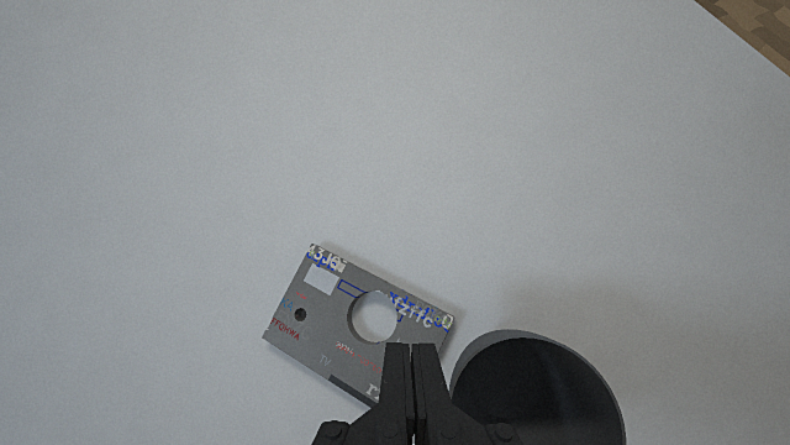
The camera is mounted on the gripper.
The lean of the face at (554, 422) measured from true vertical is 11°.
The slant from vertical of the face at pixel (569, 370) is 6°.
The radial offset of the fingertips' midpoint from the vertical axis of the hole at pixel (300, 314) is 7.7 cm.
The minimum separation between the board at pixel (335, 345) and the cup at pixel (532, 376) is 1.2 cm.
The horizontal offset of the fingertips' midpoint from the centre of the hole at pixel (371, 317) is 3.2 cm.
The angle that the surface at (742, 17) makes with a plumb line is 90°.
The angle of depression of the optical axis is 74°.
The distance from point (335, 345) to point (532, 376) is 11.4 cm.
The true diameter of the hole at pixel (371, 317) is 3.1 cm.
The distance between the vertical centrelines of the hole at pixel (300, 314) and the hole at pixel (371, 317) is 4.6 cm.
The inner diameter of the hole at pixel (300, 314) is 0.8 cm.
